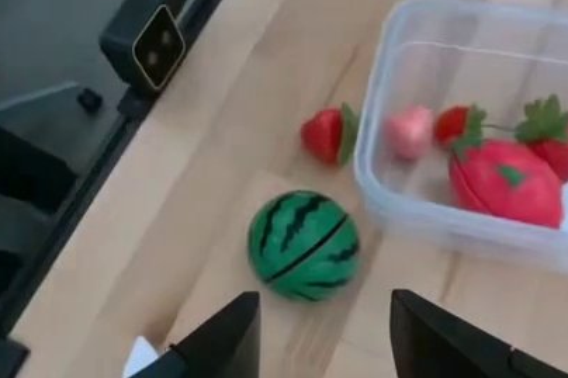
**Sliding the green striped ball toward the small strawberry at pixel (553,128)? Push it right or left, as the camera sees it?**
right

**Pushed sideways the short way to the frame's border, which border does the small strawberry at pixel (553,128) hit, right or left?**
right

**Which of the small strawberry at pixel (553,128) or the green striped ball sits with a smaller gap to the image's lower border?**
the green striped ball

